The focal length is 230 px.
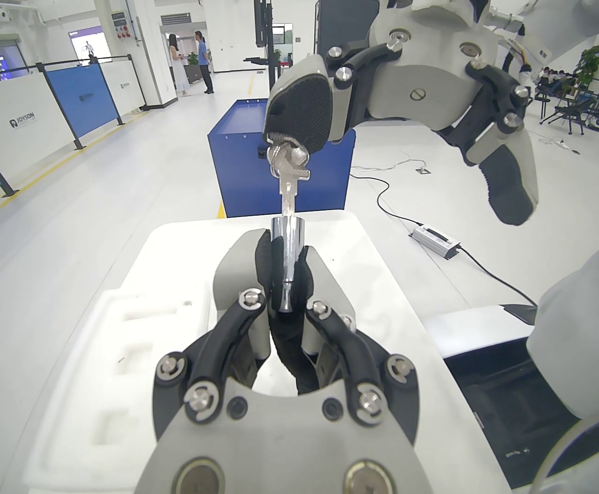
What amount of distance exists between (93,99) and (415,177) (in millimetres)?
5137

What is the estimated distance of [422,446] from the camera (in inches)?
10.44

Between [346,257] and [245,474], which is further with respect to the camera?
[346,257]

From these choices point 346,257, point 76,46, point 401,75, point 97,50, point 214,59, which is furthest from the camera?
point 214,59

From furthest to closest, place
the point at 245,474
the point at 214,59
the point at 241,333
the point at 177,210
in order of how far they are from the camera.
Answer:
the point at 214,59 → the point at 177,210 → the point at 241,333 → the point at 245,474

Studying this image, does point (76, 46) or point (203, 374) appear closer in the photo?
point (203, 374)

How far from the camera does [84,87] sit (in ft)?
10.86

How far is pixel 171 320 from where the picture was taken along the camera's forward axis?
383 mm

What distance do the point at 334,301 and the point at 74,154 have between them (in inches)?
180.76

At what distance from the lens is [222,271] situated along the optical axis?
0.310 ft

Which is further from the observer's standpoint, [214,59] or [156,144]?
[214,59]

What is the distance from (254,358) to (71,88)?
201.37 inches

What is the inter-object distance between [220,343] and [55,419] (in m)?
0.39

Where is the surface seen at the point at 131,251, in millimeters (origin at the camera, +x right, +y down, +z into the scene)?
(-1052, 1, 1482)

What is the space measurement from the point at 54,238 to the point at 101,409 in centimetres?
206.9

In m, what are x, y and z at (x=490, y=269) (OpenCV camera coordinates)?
(1.241, 0.109, 1.301)

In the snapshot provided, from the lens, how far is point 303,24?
14.739 feet

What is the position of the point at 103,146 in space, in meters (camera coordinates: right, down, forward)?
(-2.823, -1.608, 3.271)

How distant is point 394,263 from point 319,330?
56.31 inches

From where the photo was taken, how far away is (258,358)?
90 mm

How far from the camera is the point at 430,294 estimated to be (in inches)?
46.15

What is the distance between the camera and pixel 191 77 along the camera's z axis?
621.9cm

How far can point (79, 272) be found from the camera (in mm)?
1350
